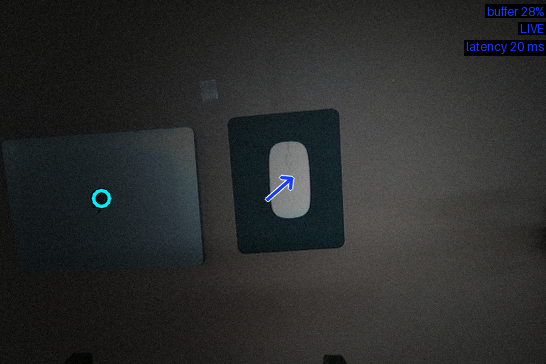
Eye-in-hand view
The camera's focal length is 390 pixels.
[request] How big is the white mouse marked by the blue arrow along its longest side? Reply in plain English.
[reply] It's about 112mm long.
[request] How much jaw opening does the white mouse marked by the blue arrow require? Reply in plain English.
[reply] My estimate is 60mm.
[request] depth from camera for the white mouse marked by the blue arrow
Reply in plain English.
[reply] Close to 582mm.
